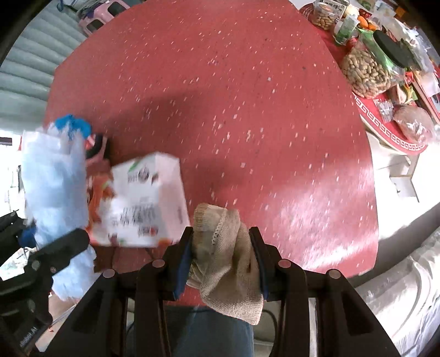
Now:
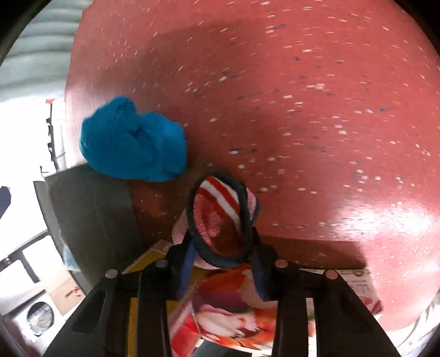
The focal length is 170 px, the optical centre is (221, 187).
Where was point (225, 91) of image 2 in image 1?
[103, 105]
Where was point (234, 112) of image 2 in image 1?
[105, 111]
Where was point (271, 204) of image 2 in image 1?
[115, 139]
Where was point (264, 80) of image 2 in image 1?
[114, 95]
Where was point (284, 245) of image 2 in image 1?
[122, 158]
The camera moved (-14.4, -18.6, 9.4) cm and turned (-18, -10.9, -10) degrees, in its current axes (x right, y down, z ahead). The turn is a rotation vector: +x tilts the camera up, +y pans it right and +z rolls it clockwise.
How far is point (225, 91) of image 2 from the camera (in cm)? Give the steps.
In image 1: (103, 105)
Lens distortion: too large to triangulate
Estimated depth: about 10.6 cm
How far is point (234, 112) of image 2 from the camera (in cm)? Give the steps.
In image 1: (105, 111)
Lens distortion: too large to triangulate
Estimated depth: about 10.9 cm
